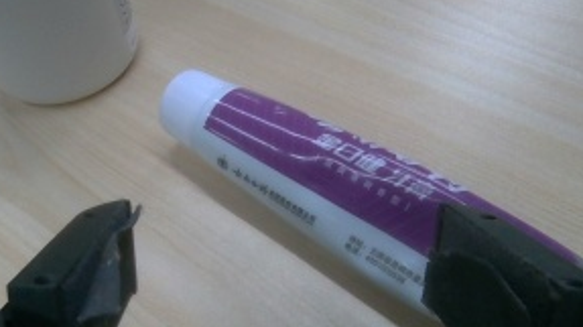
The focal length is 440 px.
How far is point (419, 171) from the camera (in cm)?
12.8
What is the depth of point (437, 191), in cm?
12.3
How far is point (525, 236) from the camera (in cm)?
7.6
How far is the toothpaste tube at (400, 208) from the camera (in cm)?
12.7
